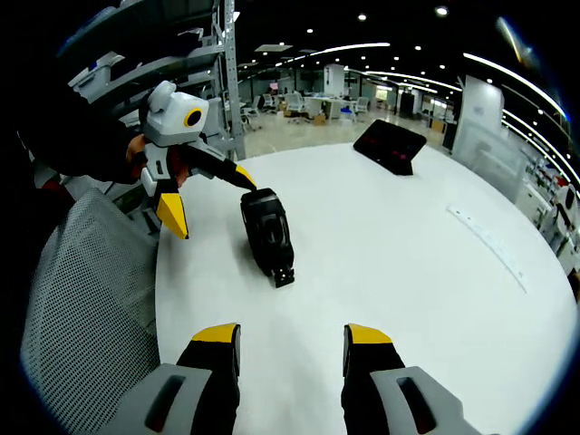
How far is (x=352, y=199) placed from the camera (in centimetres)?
36.5

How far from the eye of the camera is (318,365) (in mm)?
154

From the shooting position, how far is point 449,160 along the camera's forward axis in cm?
65.6

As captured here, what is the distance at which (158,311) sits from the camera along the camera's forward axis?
0.193 m

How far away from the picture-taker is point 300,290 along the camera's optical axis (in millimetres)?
222

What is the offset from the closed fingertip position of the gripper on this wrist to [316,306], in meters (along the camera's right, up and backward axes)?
(0.024, -0.026, -0.079)

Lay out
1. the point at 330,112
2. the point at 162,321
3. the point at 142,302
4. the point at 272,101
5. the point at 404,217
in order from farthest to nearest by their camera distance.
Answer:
the point at 272,101 → the point at 330,112 → the point at 404,217 → the point at 142,302 → the point at 162,321

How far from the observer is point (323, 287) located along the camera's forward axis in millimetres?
224

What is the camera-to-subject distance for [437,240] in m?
0.276

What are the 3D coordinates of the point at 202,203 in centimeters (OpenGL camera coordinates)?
(-19.2, 5.6, -37.8)

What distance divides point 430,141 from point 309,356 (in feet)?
15.989

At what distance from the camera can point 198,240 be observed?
290mm

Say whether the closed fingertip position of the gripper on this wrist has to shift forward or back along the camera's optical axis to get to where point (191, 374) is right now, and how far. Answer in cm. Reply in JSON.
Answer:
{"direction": "back", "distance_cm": 7.4}

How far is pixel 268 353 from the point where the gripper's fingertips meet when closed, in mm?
80

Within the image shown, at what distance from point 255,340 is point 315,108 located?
4.545 m

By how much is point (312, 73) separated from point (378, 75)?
7.185ft

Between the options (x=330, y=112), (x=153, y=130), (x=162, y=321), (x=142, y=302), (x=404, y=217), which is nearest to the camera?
(x=153, y=130)

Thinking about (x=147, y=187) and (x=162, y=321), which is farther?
(x=162, y=321)

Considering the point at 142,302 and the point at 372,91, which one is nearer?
the point at 142,302

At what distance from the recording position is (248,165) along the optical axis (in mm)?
520

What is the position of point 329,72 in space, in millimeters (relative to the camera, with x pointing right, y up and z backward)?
(1084, 4578, -4143)

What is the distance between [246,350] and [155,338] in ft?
0.466

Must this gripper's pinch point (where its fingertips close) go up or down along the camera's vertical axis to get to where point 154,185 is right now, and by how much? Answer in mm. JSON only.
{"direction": "up", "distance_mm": 108}

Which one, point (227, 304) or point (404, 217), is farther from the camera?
point (404, 217)

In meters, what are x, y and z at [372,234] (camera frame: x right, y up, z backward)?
(0.129, -0.007, -0.291)

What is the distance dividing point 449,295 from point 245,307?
0.920 feet

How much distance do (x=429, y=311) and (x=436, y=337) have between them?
1.52 inches
